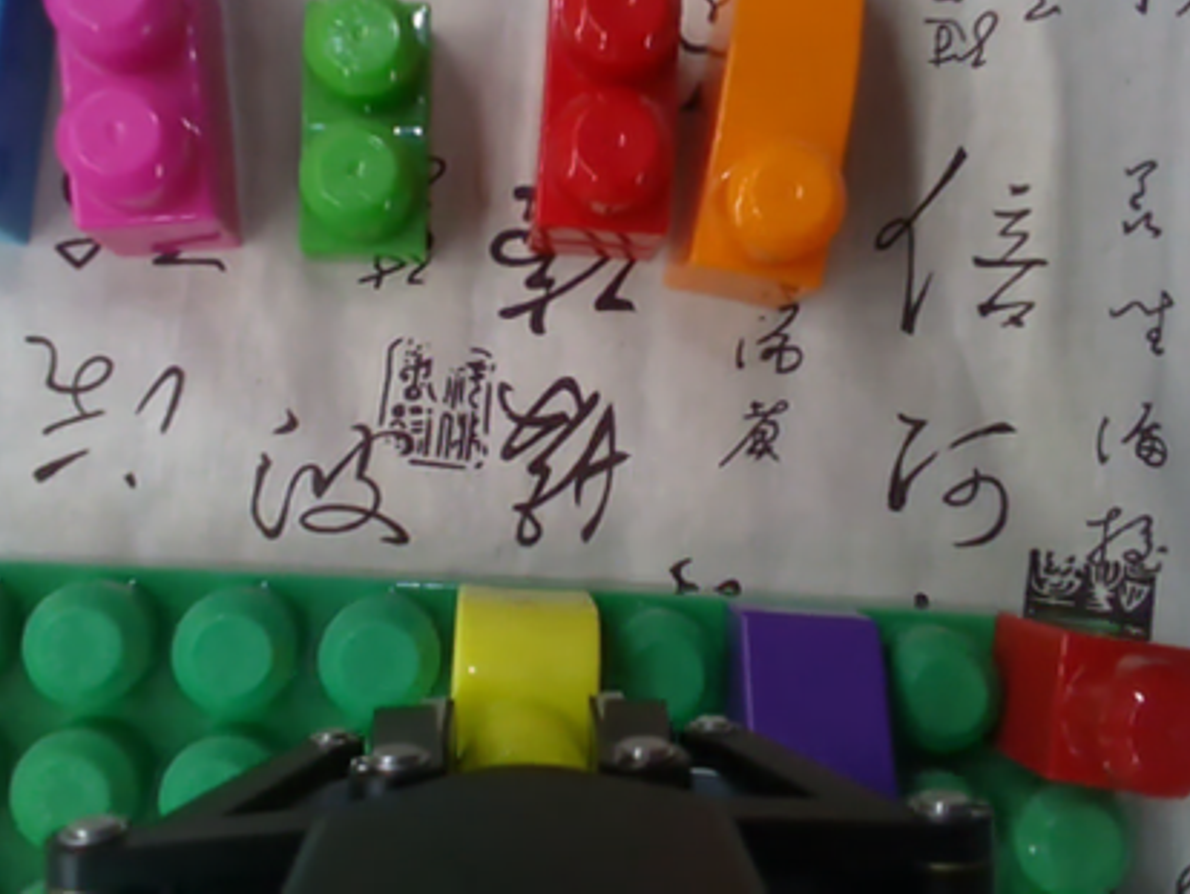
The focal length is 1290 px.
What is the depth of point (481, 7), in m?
0.339
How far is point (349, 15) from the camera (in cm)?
29.8
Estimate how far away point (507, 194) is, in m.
0.335
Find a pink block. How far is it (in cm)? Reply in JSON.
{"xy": [127, 1], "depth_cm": 27.5}
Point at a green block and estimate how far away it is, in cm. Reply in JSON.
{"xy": [366, 156], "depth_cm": 29.4}
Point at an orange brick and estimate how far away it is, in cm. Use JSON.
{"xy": [774, 194], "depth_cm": 28.1}
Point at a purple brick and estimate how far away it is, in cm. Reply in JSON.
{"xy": [806, 653], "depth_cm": 28.3}
